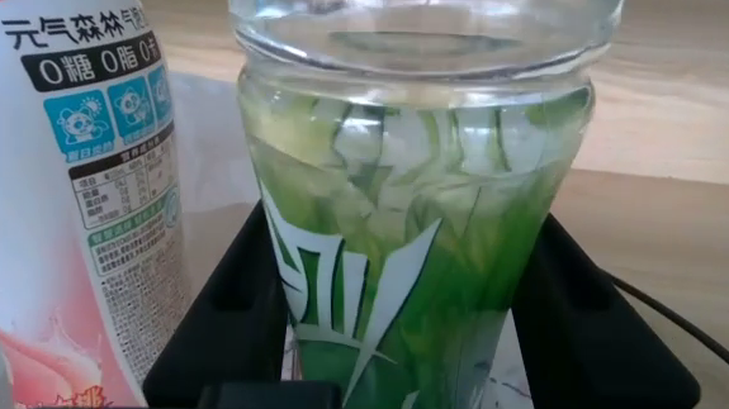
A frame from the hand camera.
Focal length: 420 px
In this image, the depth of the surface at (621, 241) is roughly 286mm.
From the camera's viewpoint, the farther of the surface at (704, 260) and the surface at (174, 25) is the surface at (174, 25).
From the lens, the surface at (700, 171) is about 367mm away.
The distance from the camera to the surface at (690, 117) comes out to 347mm.
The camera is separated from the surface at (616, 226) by 300mm.
